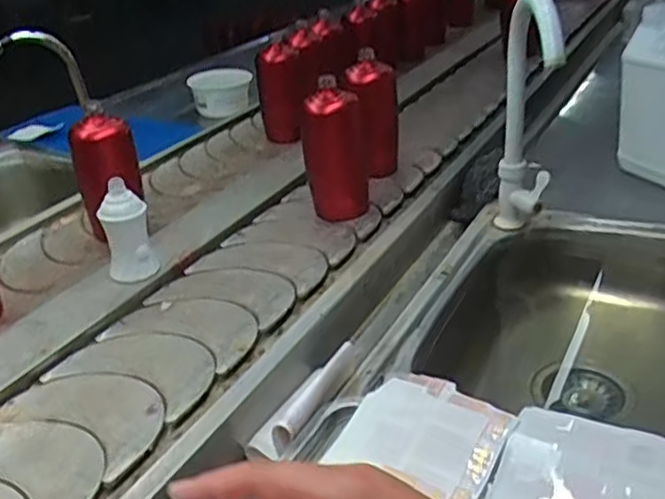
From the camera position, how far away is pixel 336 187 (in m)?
0.988

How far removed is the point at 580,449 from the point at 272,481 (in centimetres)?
34.0

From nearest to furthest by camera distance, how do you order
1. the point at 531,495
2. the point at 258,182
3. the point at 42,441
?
1. the point at 531,495
2. the point at 42,441
3. the point at 258,182

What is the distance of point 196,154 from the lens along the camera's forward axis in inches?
51.26

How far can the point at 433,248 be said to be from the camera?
1009 millimetres

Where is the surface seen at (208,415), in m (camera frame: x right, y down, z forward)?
(-0.108, 0.143, 0.599)

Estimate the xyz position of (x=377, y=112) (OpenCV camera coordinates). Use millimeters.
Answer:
(68, -207, 1057)

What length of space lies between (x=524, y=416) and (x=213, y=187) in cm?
69.4

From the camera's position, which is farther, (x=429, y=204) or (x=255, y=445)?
(x=429, y=204)

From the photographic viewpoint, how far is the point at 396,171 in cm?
110.7

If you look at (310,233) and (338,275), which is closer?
(338,275)

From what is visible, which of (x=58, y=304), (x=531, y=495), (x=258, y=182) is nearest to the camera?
(x=531, y=495)

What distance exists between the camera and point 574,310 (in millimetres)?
898

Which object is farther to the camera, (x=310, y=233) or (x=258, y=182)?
(x=258, y=182)

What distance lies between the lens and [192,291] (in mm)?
831

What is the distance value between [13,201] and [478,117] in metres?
0.961

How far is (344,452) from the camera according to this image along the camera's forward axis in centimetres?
58.4

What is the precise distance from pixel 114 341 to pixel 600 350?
0.617m

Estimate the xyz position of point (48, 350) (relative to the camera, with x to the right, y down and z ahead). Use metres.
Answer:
(-0.298, 0.106, 0.720)

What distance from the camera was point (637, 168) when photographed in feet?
3.429

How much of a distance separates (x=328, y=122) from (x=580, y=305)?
40.3 centimetres

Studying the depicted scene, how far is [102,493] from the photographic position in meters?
0.549

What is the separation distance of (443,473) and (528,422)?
89 millimetres
